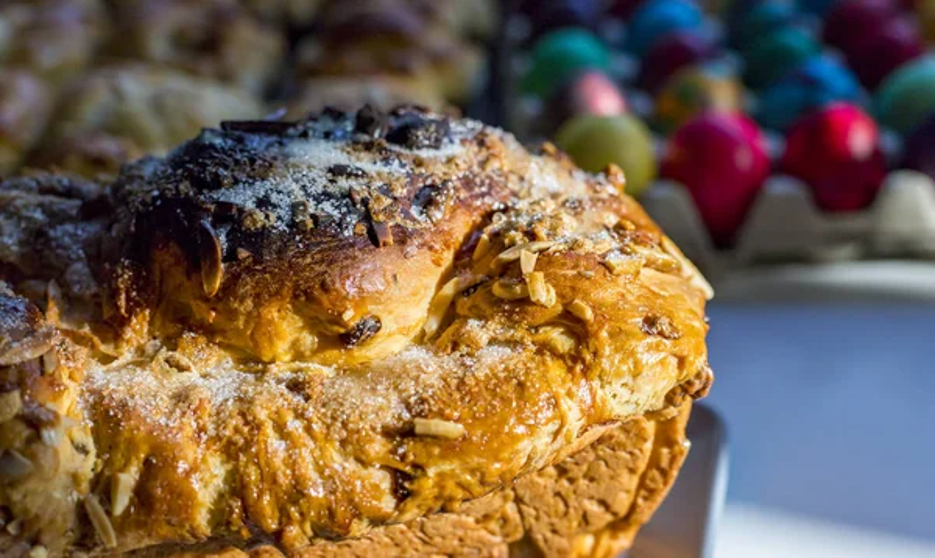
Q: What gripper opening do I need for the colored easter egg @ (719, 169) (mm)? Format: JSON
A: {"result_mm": 43}
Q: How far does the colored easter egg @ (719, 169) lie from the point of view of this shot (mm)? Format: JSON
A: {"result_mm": 562}
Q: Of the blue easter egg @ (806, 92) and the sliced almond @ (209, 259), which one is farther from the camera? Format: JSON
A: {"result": "blue easter egg"}
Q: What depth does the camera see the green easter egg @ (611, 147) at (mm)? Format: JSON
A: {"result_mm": 561}
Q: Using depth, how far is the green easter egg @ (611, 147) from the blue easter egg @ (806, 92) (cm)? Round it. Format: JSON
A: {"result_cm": 11}
